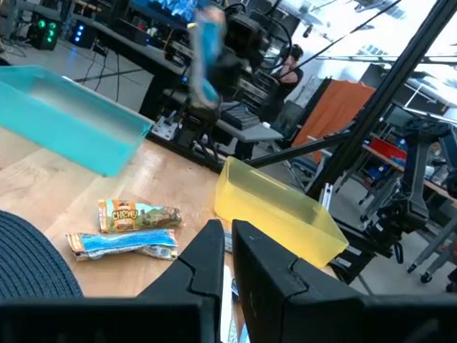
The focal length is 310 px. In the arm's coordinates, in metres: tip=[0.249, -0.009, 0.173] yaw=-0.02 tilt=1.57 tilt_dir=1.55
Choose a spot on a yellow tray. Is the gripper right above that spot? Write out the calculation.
Yellow tray: pixel (258, 200)
Spot straight below the gripper: below the picture
Gap right in the picture ≈ 0.164 m
Gap up in the picture ≈ 0.394 m
Picture right, in the arm's axes = (cos(yaw), sin(yaw)) = (cos(-0.02), sin(-0.02)) = (1.000, -0.020)
Picture up, in the arm's axes = (-sin(yaw), cos(yaw)) = (0.020, 1.000)
Move = gap right × picture right + gap up × picture up = 0.164 × (1.000, -0.020) + 0.394 × (0.020, 1.000) = (0.172, 0.391) m
Target = tip + move = (0.249, -0.009) + (0.172, 0.391) = (0.421, 0.382) m
Length of the move = √(0.172² + 0.391²) = 0.427 m
Lined up (within 0.02 m)? 0.427 ≥ 0.02, so no
